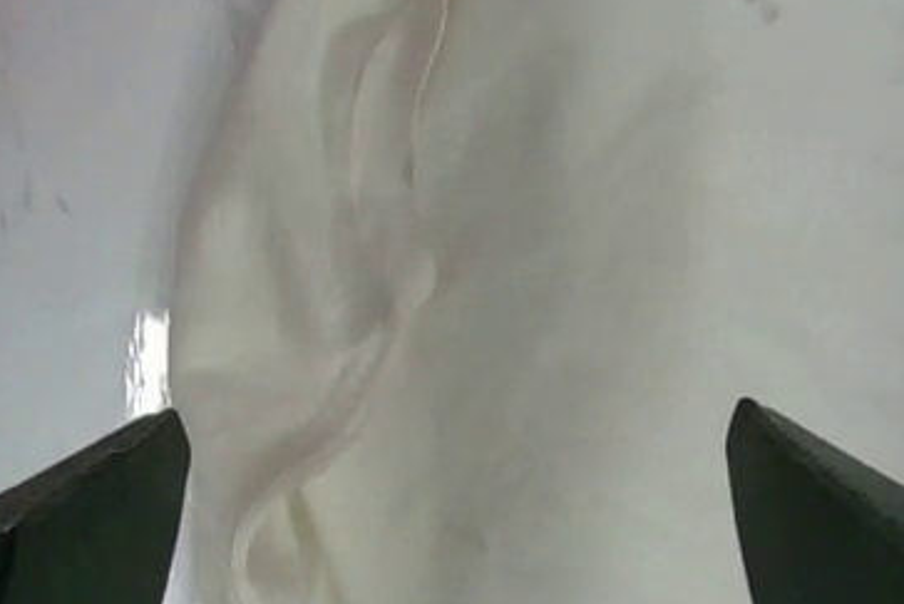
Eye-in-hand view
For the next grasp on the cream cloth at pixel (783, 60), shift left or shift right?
right

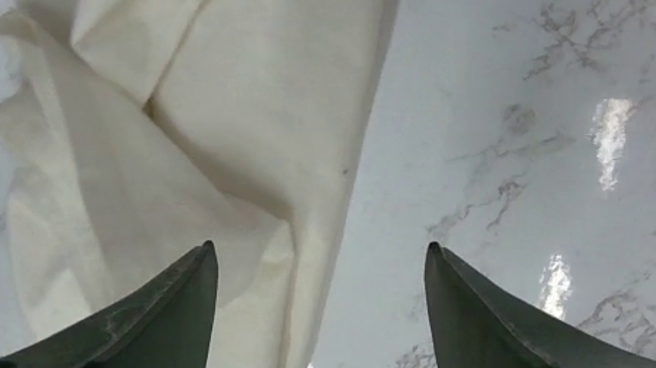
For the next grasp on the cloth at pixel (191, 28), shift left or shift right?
left

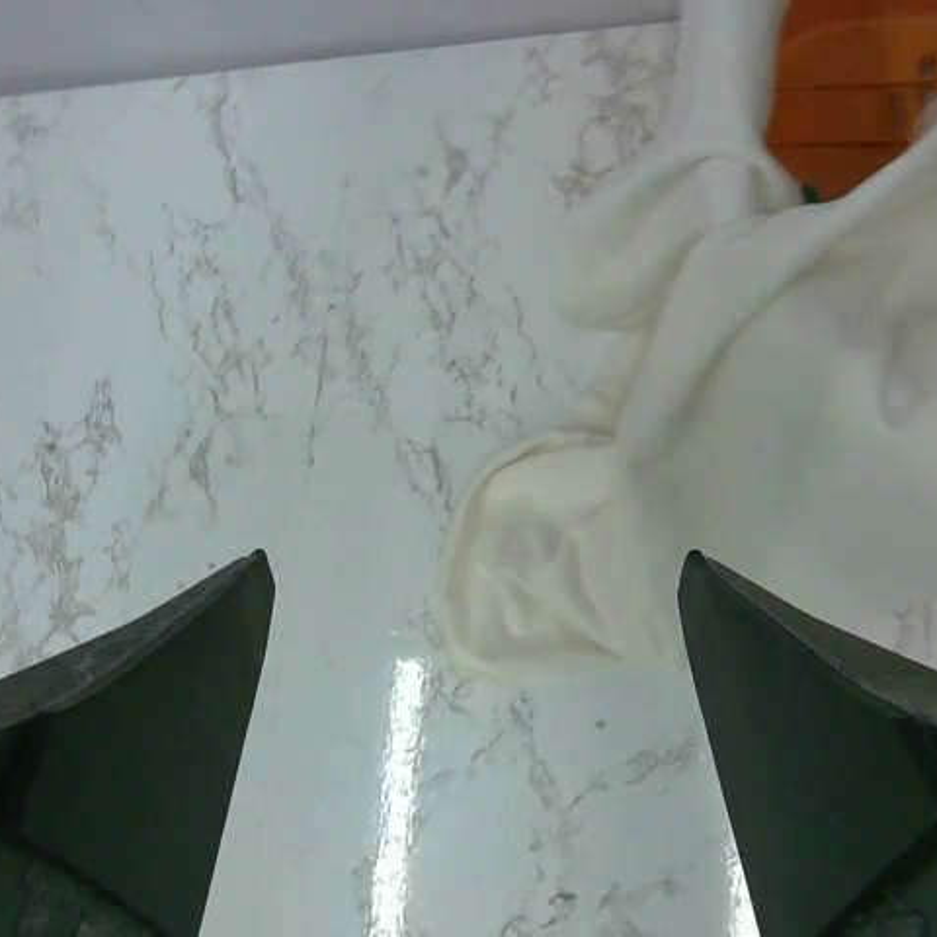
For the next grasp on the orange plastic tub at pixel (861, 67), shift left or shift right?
right

